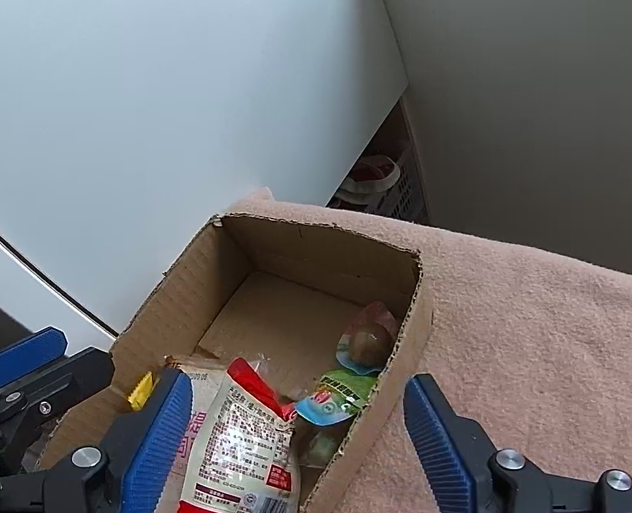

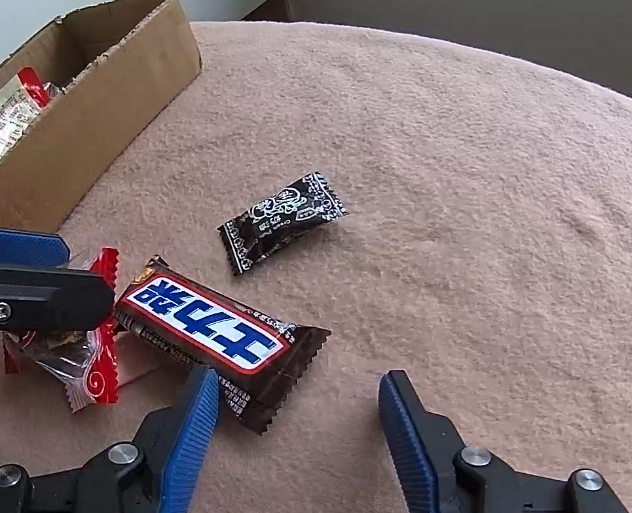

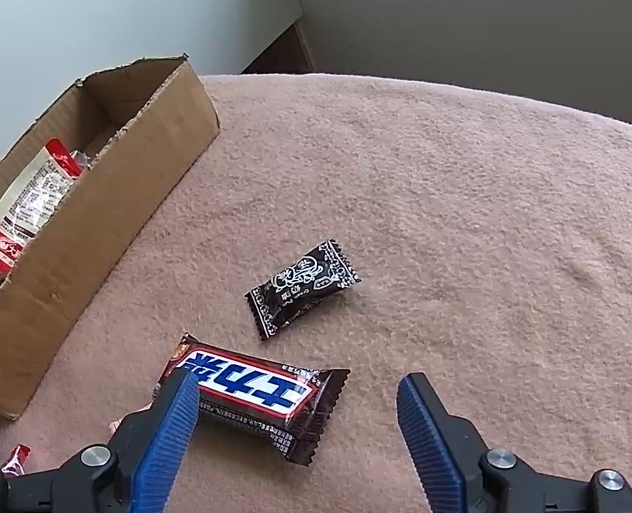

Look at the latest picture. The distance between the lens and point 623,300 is 13.9 centimeters.
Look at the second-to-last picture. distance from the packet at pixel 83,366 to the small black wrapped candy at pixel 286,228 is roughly 9.3 centimeters
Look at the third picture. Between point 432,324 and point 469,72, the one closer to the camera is point 432,324.
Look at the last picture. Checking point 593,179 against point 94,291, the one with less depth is point 593,179.
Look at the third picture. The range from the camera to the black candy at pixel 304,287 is 17.5 centimeters.
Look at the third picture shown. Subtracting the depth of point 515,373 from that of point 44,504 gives -8.2 centimeters.
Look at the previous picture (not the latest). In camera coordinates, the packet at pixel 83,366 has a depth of 12.3 centimeters.
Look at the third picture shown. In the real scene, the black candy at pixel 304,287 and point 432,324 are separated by 5.7 centimeters, point to point.
